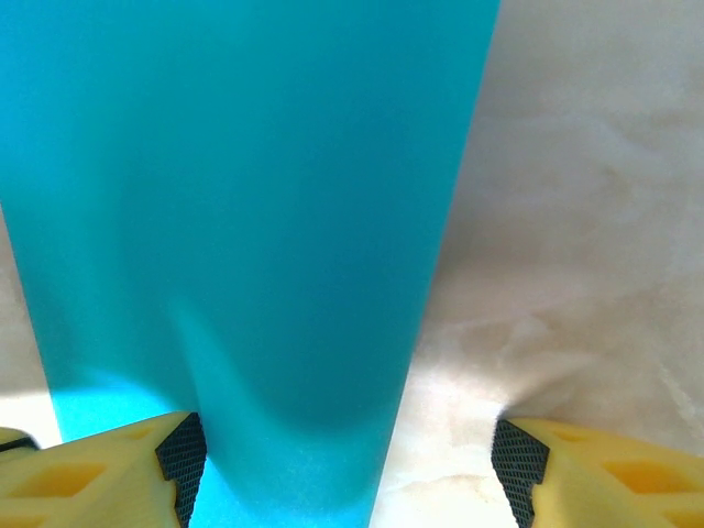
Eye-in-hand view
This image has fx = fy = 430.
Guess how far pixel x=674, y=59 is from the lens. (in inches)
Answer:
2.3 in.
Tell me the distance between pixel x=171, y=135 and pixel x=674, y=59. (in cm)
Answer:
7.6 cm.
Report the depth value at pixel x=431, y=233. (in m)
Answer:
0.074 m.
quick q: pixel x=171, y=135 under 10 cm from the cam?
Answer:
Yes.
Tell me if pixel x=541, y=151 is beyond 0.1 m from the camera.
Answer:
No.
